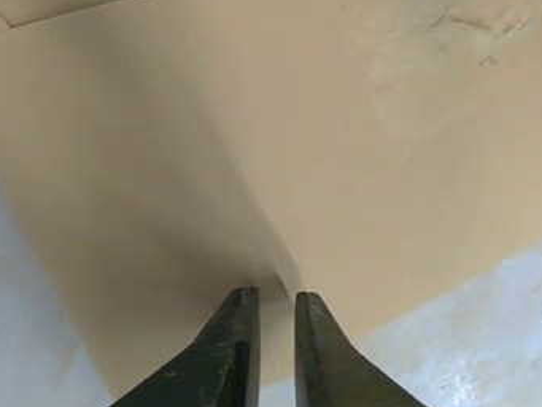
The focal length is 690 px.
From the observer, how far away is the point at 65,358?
14.2 cm

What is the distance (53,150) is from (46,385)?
50 millimetres

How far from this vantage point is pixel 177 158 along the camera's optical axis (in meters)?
0.139

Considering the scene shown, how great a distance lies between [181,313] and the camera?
0.149 meters

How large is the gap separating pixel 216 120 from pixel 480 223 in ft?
0.237

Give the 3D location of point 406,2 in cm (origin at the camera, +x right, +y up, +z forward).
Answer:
(2.9, 4.3, 14.6)

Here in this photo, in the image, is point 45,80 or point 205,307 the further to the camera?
point 205,307

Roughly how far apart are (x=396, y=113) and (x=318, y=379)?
0.076m

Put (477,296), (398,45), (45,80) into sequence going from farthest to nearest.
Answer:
(477,296)
(398,45)
(45,80)

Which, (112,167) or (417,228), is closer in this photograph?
(112,167)

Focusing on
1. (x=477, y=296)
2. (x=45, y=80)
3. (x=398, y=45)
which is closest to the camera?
(x=45, y=80)

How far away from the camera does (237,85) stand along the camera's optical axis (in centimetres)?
14.0

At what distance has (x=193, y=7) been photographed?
13.3 cm

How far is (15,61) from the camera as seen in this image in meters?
0.125

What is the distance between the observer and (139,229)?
14.1cm

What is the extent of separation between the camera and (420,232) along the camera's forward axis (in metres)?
0.164

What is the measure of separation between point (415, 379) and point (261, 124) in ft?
0.261

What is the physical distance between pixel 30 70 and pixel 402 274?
0.095 meters

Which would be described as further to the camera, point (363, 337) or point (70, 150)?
point (363, 337)

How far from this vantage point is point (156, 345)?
14.9 centimetres

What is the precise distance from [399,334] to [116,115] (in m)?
0.087

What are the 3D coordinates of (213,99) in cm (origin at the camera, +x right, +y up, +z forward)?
(-1.1, 2.1, 13.9)

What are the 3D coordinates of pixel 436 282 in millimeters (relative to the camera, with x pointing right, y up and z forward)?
(41, -19, 169)
